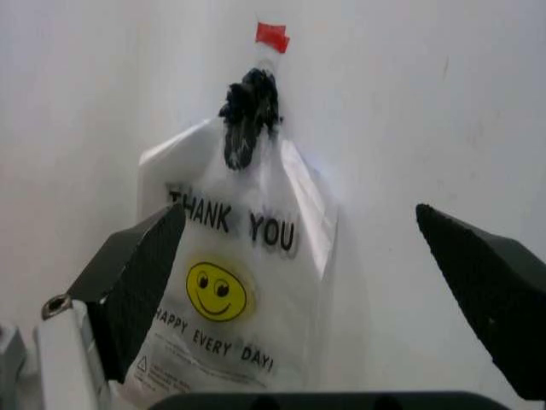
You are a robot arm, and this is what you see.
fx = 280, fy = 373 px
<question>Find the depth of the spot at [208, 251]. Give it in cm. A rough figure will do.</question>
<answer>42cm.</answer>
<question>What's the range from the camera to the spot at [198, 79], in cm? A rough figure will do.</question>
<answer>49cm.</answer>
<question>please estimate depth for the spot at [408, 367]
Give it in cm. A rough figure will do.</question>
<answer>37cm.</answer>
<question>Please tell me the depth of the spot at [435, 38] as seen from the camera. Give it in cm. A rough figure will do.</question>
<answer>37cm.</answer>
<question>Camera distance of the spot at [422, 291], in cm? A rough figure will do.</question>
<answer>37cm.</answer>
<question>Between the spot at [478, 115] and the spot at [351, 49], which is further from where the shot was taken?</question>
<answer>The spot at [351, 49].</answer>
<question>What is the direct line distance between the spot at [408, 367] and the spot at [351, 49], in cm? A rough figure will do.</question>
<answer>34cm.</answer>
